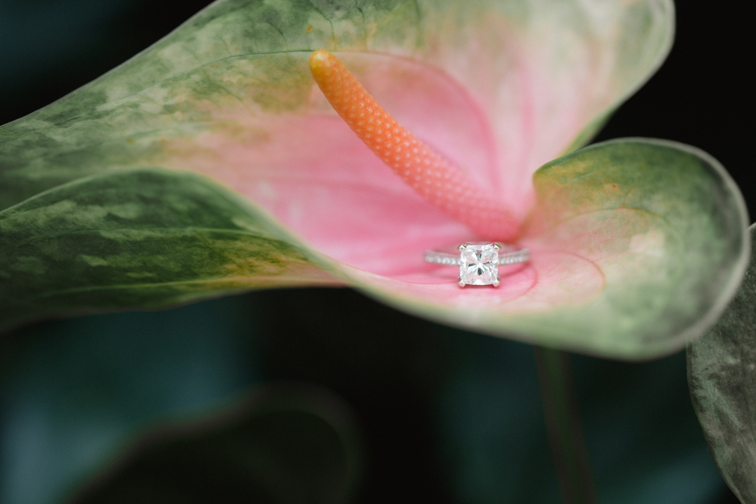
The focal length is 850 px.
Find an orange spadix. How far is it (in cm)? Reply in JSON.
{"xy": [411, 153], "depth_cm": 16.2}
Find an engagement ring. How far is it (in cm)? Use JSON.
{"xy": [479, 261], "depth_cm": 15.4}
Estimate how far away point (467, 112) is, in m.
0.185
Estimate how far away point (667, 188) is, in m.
0.129
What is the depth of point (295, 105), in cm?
16.5
